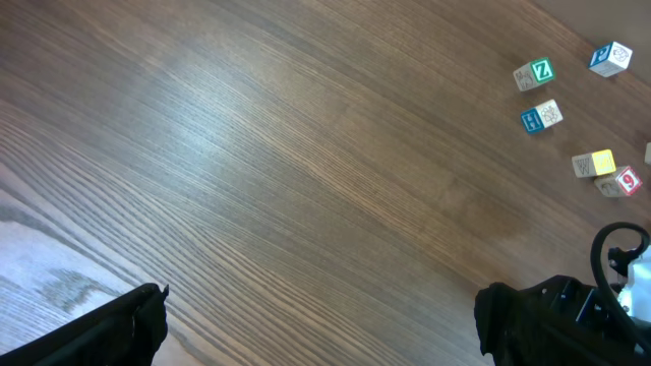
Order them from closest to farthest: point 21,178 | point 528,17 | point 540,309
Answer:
point 540,309 → point 21,178 → point 528,17

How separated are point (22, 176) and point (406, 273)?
17.73 inches

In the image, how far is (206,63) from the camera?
399 millimetres

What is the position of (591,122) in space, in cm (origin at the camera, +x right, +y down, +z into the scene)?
(37.8, -8.8, 46.6)

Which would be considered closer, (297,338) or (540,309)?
(540,309)

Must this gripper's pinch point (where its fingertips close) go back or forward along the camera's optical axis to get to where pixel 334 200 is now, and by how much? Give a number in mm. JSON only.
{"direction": "forward", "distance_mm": 307}

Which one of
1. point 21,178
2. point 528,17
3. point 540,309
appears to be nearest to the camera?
point 540,309

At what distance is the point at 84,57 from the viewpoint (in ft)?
1.249

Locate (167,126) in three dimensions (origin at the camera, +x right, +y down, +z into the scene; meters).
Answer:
(-0.186, -0.068, 0.385)

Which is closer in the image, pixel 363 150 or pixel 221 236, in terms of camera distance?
pixel 221 236

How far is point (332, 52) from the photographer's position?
423 millimetres

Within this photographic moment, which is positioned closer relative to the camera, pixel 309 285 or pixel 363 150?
pixel 309 285

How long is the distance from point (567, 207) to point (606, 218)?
0.205 feet

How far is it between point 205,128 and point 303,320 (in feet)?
0.829

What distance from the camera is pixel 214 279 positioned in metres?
0.374

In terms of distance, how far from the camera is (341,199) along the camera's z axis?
1.322ft

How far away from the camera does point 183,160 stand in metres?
0.383

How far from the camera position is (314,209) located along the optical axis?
1.304 ft

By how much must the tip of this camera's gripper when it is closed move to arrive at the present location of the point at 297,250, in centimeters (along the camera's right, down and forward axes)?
(-3.3, 4.4, 29.4)

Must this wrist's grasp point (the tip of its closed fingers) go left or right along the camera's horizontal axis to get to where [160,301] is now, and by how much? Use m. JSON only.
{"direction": "left", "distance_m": 0.047}

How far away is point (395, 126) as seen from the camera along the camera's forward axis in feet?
1.389

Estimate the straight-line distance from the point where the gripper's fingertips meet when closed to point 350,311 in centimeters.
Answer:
31.9

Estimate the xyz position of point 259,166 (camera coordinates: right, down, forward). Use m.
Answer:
(-0.079, -0.022, 0.394)

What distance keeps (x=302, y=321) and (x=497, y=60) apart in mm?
431

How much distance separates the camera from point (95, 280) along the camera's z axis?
35.9 cm

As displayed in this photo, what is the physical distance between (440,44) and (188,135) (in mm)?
349
